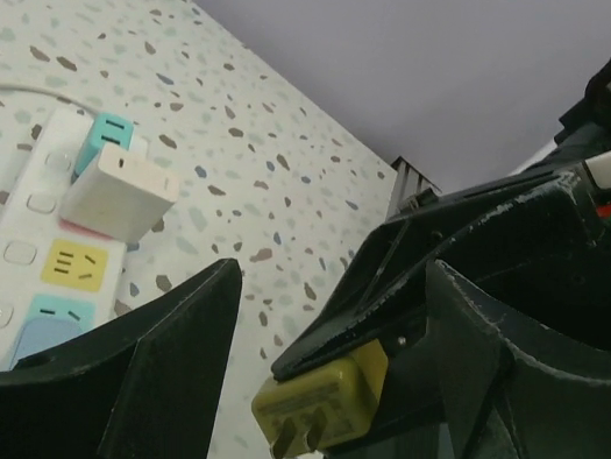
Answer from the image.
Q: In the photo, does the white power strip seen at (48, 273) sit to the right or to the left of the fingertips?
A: left
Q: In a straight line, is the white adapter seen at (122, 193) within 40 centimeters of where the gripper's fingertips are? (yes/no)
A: Yes.
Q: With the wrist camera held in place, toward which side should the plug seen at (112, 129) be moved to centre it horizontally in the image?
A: right
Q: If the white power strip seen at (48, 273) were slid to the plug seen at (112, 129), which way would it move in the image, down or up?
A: up
